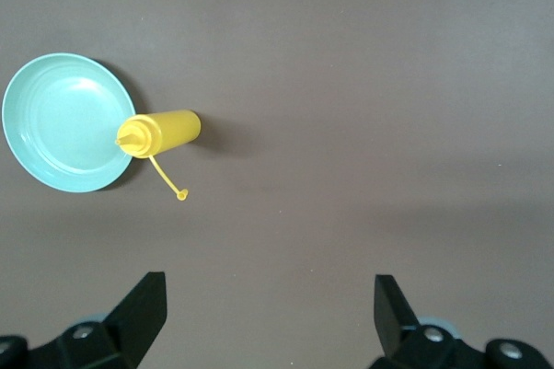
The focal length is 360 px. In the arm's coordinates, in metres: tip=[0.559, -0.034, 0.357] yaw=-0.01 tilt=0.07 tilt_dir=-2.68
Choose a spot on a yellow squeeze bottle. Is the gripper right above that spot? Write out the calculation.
Yellow squeeze bottle: pixel (145, 134)
Going straight down, the gripper lands at: (303, 156)
Gap right in the picture ≈ -0.158 m
Gap up in the picture ≈ 0.048 m
Picture right, in the arm's axes = (cos(yaw), sin(yaw)) = (cos(-0.01), sin(-0.01)) = (1.000, -0.010)
Picture up, in the arm's axes = (-sin(yaw), cos(yaw)) = (0.010, 1.000)
Move = gap right × picture right + gap up × picture up = -0.158 × (1.000, -0.010) + 0.048 × (0.010, 1.000) = (-0.158, 0.050) m
New position = tip + move = (0.559, -0.034) + (-0.158, 0.050) = (0.401, 0.016) m
Distance to move = √((-0.158)² + 0.050²) = 0.166 m
Lined up (within 0.02 m)? 0.166 ≥ 0.02, so no
